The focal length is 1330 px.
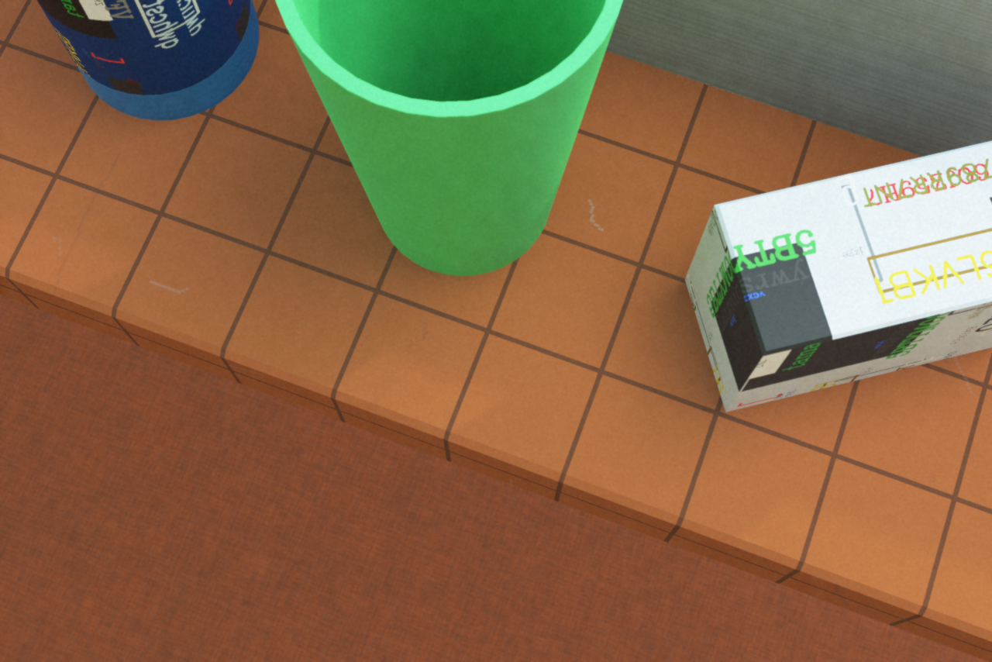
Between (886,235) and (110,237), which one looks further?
(110,237)

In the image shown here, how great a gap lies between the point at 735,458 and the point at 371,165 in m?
0.122

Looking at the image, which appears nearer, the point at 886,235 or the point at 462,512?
the point at 886,235

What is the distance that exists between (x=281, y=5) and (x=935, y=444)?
198 millimetres

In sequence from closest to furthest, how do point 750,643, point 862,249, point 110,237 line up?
point 862,249 < point 110,237 < point 750,643

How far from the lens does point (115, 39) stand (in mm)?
325

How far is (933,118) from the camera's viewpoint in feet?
1.133

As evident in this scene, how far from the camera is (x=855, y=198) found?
0.998 ft

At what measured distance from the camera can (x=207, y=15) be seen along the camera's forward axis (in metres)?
0.333

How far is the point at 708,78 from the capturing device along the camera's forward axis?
14.47 inches

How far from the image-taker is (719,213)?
0.996 feet

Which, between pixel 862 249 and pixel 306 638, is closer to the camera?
pixel 862 249

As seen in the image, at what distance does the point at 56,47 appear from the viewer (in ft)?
1.228

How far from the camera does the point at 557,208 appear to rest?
359mm

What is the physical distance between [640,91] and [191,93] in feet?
0.402

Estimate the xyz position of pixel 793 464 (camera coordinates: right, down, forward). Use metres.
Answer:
(0.075, 0.034, 0.338)

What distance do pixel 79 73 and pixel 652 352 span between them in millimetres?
177

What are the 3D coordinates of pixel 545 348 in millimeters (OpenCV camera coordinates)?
(13, 5, 347)

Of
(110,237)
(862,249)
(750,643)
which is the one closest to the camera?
(862,249)

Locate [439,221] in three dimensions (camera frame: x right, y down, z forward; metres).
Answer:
(-0.013, -0.025, 0.307)

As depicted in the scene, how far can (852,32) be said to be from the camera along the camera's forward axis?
12.74 inches

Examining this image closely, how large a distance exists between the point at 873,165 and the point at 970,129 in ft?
0.094

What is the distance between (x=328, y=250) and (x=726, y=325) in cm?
10.8
